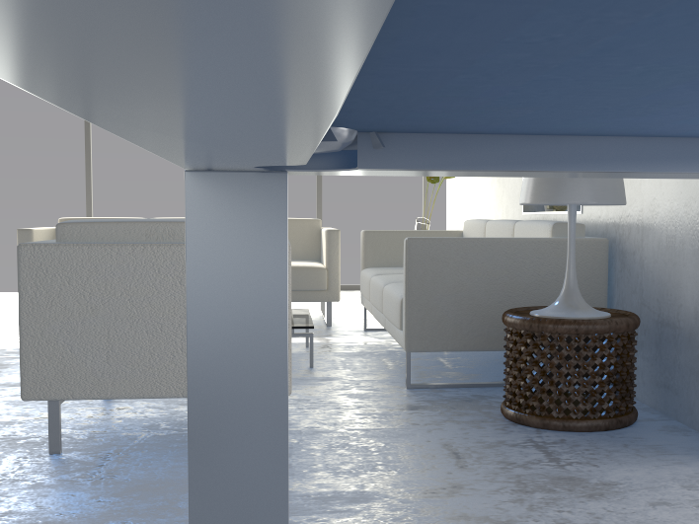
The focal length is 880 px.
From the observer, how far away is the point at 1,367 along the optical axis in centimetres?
391

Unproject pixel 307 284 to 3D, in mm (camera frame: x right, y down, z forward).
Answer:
(-252, 138, 5293)

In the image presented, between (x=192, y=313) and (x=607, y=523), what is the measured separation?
134cm

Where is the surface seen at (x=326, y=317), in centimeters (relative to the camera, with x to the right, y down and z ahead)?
(-15, 36, 570)

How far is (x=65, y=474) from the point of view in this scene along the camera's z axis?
2.29 metres

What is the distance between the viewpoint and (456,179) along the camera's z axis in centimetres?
649

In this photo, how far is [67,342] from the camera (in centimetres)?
246

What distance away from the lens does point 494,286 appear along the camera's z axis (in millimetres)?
3349

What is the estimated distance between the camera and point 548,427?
2723mm

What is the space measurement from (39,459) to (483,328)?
167 centimetres

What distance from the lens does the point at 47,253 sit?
2.44 m

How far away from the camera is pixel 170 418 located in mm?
2912

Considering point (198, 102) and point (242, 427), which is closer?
point (198, 102)

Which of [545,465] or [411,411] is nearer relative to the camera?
[545,465]

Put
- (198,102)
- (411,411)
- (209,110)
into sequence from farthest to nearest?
(411,411)
(209,110)
(198,102)

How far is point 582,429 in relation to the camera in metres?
2.69

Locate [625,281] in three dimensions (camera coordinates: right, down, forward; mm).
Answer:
(1048, 75, 3285)

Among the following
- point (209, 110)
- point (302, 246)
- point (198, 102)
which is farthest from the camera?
point (302, 246)

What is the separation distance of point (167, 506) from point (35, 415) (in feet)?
3.71

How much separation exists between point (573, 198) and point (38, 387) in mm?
1670

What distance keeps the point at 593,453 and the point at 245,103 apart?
2.30m

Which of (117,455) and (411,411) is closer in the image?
(117,455)

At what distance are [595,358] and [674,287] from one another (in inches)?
16.6
